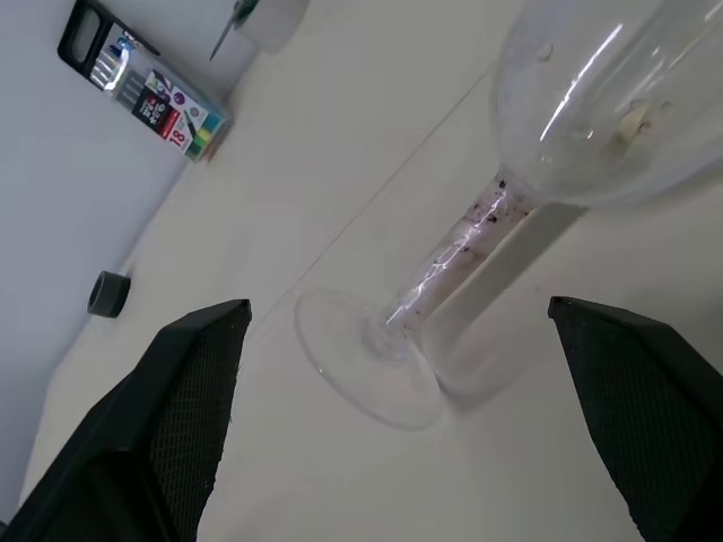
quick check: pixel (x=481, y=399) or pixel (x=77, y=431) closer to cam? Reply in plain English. Weighing pixel (x=481, y=399) against pixel (x=77, y=431) for camera distance, the nearer is pixel (x=77, y=431).
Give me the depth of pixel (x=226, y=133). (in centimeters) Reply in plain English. The distance between the lens and pixel (x=226, y=133) is 51.5 cm.
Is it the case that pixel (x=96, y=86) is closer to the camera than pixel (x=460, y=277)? No
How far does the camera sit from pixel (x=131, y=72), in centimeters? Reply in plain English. From the viewpoint of this photo, pixel (x=131, y=72) is 47.9 cm away.
